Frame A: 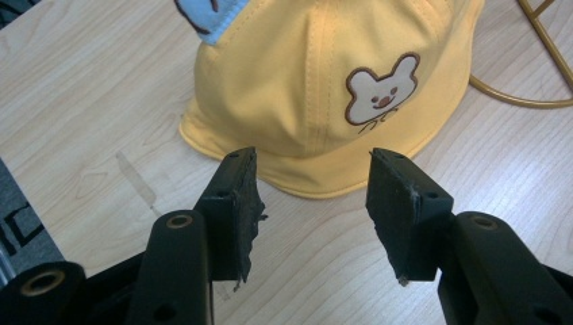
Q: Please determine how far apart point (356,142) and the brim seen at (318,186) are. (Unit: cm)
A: 4.1 cm
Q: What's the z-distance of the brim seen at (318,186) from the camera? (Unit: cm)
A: 21.3 cm
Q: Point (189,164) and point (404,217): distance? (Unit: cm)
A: 19.6 cm
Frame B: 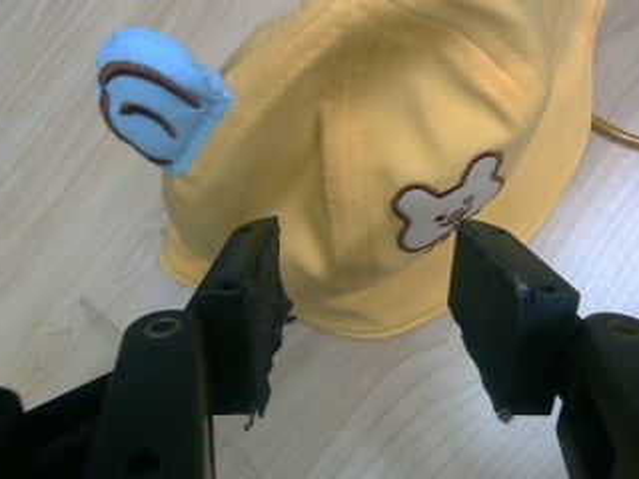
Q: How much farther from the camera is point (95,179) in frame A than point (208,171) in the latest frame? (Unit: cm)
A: 10.6 cm
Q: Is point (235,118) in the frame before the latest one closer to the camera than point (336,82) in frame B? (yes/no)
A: no
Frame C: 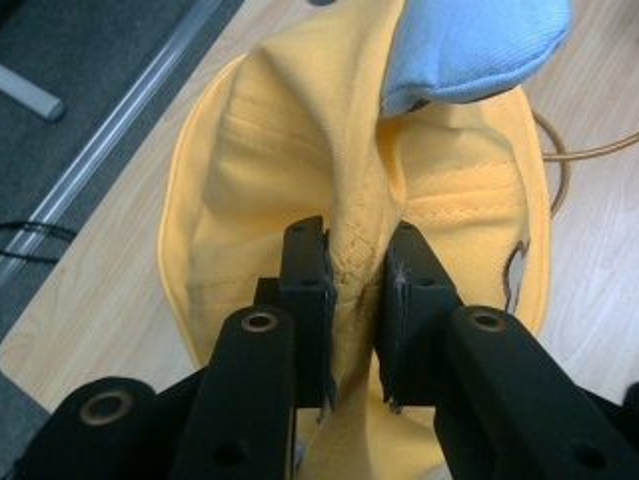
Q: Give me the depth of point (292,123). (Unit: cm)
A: 12.3 cm
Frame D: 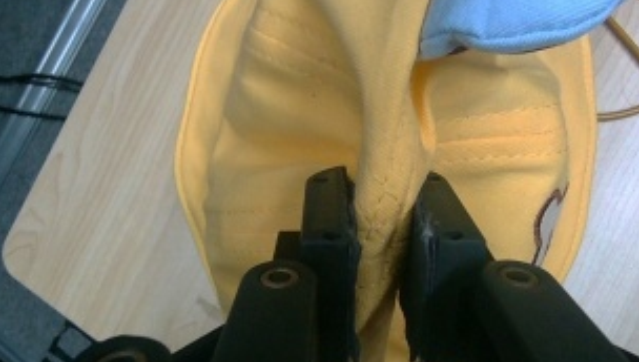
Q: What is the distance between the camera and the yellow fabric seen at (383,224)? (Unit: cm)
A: 9.1 cm
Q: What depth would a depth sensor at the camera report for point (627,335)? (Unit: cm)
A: 29.3 cm
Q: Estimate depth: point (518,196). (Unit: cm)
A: 12.1 cm
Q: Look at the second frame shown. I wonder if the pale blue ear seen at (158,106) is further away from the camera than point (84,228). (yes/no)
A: no
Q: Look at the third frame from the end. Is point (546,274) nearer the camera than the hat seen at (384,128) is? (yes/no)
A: yes
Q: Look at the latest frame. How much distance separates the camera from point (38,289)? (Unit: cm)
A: 40.7 cm
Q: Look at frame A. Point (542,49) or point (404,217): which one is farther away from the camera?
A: point (542,49)
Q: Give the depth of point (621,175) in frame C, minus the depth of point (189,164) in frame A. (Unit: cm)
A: 16.4 cm
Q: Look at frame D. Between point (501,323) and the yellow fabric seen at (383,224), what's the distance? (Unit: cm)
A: 3.2 cm
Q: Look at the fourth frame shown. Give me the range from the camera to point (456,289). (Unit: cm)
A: 8.0 cm
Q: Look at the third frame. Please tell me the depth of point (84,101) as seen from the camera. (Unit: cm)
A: 130.8 cm
